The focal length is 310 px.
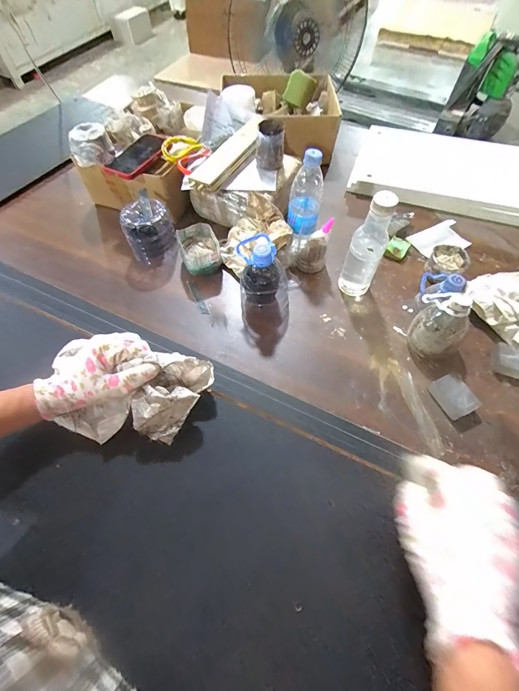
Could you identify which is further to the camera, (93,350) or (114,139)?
(114,139)

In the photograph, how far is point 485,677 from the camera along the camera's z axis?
0.684 ft

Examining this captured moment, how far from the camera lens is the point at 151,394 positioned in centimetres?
34.8

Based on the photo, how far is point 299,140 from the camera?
0.801m

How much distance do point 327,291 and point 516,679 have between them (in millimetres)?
573

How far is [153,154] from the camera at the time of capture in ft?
2.324

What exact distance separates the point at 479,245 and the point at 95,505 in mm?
892

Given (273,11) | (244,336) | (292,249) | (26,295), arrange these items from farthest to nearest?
(273,11)
(292,249)
(244,336)
(26,295)

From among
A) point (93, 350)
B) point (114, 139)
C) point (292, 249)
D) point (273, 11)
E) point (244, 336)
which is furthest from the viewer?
point (273, 11)

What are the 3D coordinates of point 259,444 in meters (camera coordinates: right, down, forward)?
(0.000, 0.120, 0.375)

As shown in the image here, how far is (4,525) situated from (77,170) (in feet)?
3.023

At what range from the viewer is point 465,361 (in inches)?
23.00

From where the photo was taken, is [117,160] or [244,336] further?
[117,160]

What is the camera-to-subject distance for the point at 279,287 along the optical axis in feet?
2.066

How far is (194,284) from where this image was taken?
0.680 metres

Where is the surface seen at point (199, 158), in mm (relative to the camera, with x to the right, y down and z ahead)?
(-138, -432, 715)

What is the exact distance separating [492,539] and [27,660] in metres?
0.340

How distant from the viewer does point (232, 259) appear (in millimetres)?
687

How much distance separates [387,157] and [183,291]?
0.665m

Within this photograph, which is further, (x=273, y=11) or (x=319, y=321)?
(x=273, y=11)

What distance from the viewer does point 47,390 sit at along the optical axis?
34.5 cm

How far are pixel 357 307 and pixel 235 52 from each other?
3.440 ft

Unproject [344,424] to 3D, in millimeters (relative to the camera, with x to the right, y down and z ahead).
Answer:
(110, 103, 400)
